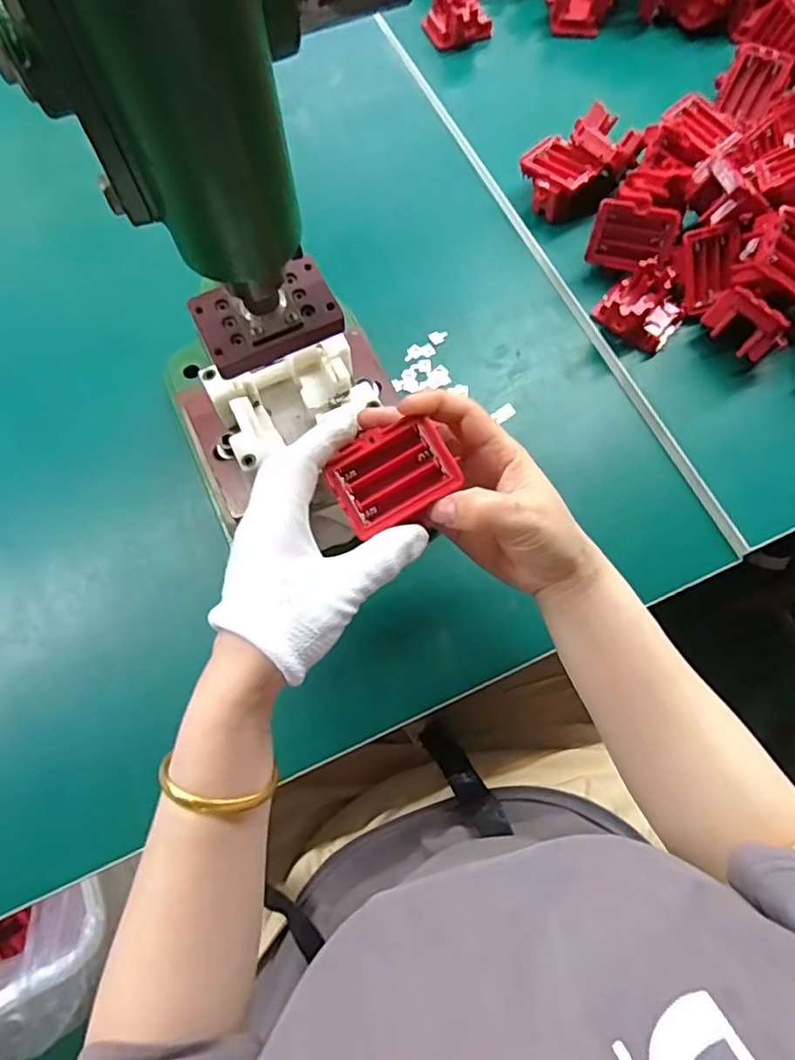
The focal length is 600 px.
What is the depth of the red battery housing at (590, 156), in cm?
54.5
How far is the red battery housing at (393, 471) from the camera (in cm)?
32.5
